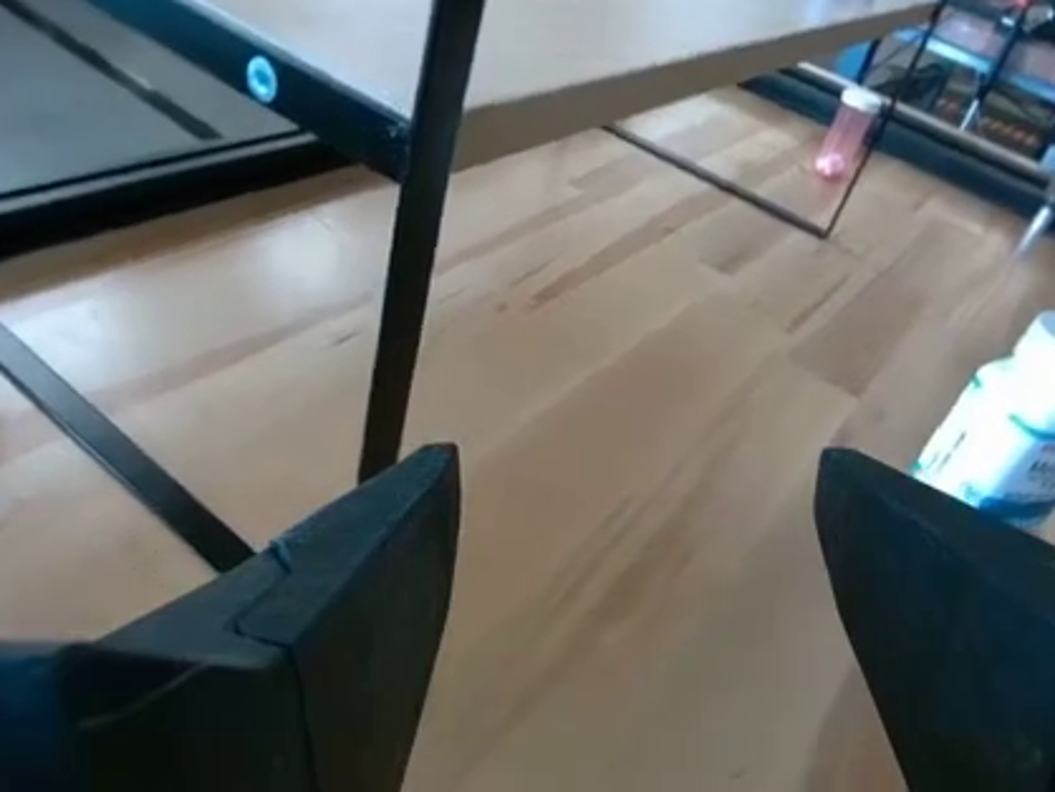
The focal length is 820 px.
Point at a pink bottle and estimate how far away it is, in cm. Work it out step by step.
Location: (836, 162)
Opposite edges: (830, 177), (866, 89)
Size in pixels = sqrt((866 - 830)**2 + (177 - 89)**2) = 95 px
Real size ~ 6.7 cm
Depth = focal length * real size / size in pixels = 820 * 6.7 / 95 = 57.8 cm
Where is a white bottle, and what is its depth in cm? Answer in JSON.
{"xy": [1025, 435], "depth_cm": 28.3}
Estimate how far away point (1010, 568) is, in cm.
7.2
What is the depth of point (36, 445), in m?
0.239
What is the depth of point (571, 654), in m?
0.230
